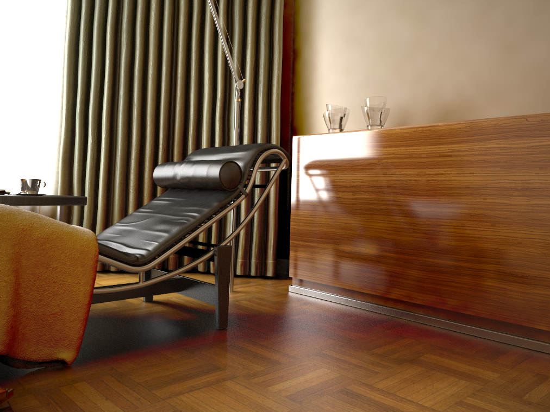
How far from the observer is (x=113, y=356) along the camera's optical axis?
166 cm

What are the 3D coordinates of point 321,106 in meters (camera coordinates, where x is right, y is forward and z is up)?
(0.31, 3.19, 0.67)

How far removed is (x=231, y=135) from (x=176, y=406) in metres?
2.14

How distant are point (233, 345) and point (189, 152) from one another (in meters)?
1.75

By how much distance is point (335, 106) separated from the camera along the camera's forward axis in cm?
269

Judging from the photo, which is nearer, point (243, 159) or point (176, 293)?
point (243, 159)

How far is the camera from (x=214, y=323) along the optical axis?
211cm

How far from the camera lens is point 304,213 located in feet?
8.89

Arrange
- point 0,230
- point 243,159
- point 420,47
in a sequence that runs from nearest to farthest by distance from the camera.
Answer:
point 0,230
point 243,159
point 420,47

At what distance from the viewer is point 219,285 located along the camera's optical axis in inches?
78.7

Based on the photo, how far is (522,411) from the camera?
4.42 ft

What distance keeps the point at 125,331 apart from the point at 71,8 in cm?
235

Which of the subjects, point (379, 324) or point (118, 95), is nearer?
point (379, 324)

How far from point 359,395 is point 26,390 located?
36.6 inches

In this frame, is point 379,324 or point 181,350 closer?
point 181,350

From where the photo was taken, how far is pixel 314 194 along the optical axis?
8.69 ft

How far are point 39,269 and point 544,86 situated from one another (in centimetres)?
223

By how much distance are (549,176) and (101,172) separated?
2586mm

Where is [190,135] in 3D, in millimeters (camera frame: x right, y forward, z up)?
(-578, 3254, 480)

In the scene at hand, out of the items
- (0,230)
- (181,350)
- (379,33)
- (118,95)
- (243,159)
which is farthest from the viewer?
(118,95)

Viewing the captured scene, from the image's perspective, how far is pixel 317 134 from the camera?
263 cm

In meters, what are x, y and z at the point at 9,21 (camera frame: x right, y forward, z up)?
(-1.75, 3.06, 1.21)

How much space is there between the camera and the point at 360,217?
2.43 meters
